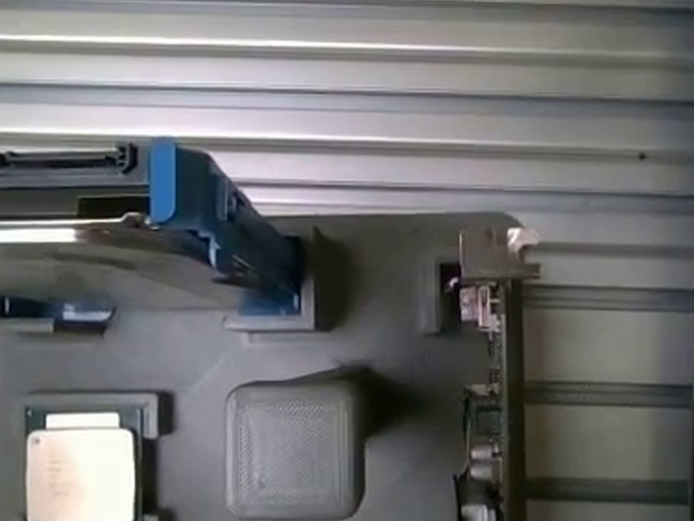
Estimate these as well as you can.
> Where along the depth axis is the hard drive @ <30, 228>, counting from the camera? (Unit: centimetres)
15.6 cm
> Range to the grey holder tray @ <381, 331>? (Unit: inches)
11.7 in
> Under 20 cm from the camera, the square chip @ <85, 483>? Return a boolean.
false
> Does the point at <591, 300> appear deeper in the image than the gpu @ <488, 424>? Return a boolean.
true
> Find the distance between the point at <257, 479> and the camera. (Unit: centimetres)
15.3 cm
